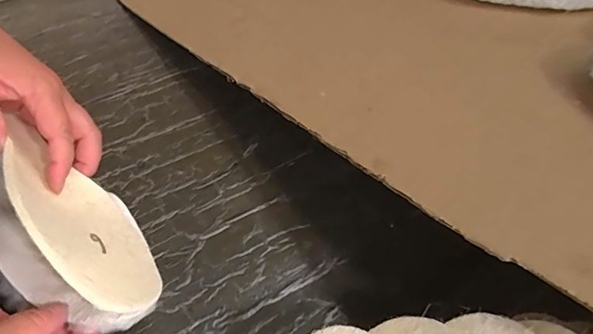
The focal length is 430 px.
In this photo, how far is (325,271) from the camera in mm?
339

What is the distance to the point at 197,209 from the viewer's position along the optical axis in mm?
365

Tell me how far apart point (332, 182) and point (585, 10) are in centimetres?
24.1

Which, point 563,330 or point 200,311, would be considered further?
point 200,311

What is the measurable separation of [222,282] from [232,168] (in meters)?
0.118

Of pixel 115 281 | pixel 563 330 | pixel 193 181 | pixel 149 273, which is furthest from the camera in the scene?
pixel 193 181

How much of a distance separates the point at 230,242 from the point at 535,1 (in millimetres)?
322

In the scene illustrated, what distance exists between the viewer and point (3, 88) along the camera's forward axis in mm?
278

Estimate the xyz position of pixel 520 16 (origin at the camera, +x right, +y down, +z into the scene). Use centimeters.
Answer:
(18.5, -12.6, 38.9)

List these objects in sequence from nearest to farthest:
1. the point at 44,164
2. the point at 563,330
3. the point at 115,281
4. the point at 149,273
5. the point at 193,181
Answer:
the point at 563,330
the point at 115,281
the point at 149,273
the point at 44,164
the point at 193,181

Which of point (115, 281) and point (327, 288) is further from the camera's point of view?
point (327, 288)

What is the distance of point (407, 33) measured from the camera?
41.3cm

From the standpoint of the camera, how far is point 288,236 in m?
0.357

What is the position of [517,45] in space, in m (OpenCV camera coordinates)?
(0.170, -0.095, 0.363)

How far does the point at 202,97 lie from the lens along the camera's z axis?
1.530 feet

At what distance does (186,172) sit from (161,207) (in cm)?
4.4

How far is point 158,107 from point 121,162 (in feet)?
0.273

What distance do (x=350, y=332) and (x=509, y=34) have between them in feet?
0.911

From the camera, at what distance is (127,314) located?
0.252 meters

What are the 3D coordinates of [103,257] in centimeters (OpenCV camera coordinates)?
(-12.9, 6.0, 27.4)

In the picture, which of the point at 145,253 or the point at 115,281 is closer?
the point at 115,281

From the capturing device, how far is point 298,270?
0.339m

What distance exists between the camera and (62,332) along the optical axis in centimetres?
25.5
